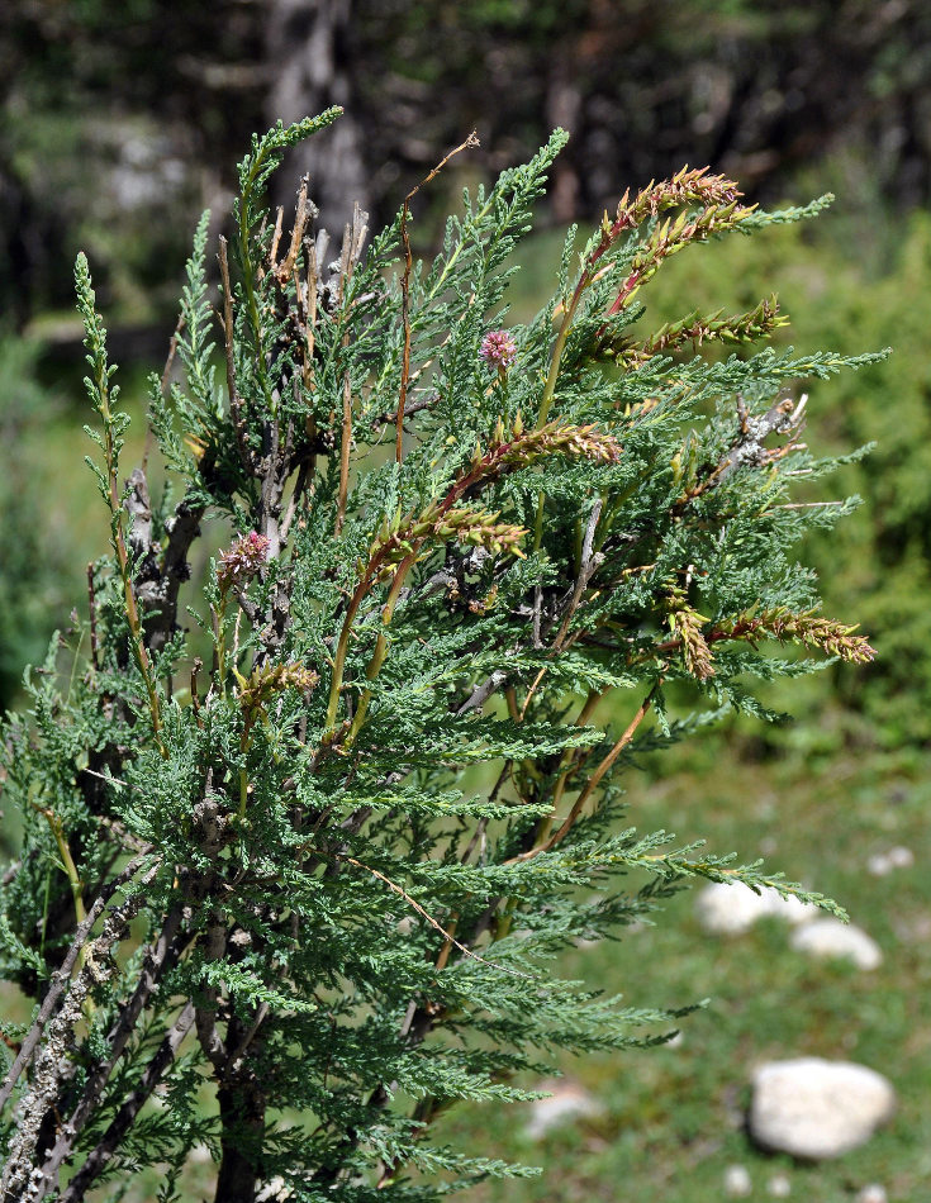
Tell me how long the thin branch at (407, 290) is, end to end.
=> 0.19m
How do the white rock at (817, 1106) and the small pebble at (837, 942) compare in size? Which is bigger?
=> the white rock
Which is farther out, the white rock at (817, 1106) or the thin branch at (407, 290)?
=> the white rock
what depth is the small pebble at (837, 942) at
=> 2.17m
